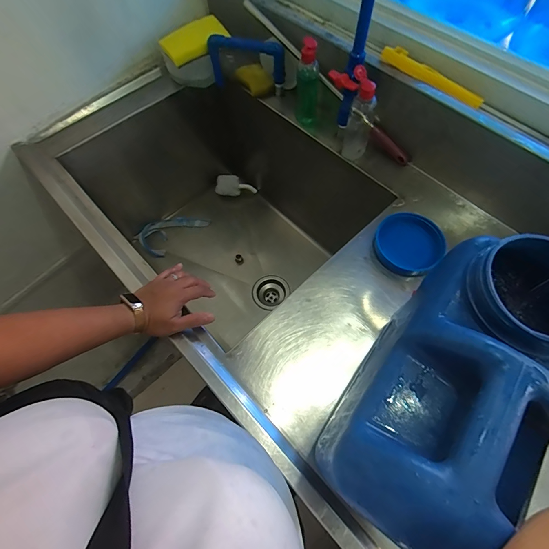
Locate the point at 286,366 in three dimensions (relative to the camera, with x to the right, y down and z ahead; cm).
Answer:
(2.0, 14.9, 52.5)

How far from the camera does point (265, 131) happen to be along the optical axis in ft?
3.384

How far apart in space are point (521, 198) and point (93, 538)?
73.8 cm

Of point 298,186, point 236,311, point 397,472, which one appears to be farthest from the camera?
point 298,186

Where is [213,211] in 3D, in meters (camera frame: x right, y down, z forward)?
(-0.214, -0.221, 1.127)

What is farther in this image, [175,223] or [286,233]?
[286,233]

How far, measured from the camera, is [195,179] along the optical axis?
1.054 metres

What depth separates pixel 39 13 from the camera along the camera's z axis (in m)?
0.621

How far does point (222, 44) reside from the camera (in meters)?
0.748

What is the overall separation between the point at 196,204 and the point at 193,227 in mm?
94

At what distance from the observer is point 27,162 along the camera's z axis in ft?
2.348

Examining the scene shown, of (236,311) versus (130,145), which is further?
(236,311)

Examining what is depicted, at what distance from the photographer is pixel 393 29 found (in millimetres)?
634

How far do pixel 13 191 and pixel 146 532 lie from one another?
3.166 ft

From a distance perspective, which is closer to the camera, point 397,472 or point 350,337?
point 397,472

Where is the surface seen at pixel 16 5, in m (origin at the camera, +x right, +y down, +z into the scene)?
(-0.456, -0.475, 0.571)

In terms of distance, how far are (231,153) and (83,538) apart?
102.3 centimetres

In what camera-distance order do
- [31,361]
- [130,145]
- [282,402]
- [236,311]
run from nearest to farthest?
1. [31,361]
2. [282,402]
3. [130,145]
4. [236,311]

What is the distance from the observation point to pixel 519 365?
0.261 m

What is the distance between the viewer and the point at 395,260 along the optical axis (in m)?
0.599

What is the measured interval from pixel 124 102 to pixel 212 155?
0.962 ft

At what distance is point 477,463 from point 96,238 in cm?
67.1

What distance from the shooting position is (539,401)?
0.258 metres
